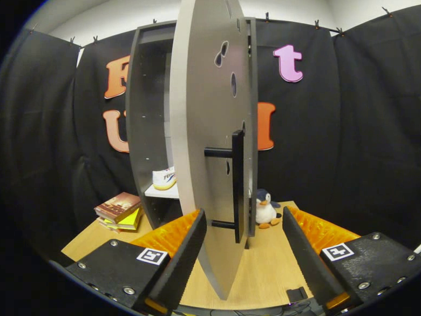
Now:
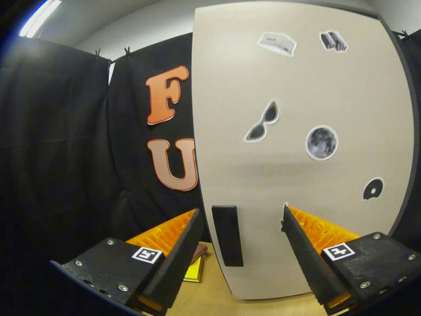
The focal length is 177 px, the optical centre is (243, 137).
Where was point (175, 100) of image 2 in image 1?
[126, 80]
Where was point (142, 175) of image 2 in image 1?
[97, 142]
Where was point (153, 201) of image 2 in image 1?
[104, 165]
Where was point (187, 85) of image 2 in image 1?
[136, 67]
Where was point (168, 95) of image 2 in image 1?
[122, 75]
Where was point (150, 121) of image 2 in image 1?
[106, 95]
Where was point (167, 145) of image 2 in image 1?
[117, 114]
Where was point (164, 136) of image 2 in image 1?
[116, 107]
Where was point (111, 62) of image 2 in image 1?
[81, 48]
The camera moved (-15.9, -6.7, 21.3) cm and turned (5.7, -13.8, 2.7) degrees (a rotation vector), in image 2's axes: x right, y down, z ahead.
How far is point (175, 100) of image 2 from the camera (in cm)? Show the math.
In image 1: (126, 80)
Lens distortion: too large to triangulate
Estimated depth ≈ 76.1 cm
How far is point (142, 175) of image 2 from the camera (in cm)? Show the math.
In image 1: (97, 142)
Lens distortion: too large to triangulate
Estimated depth ≈ 79.1 cm
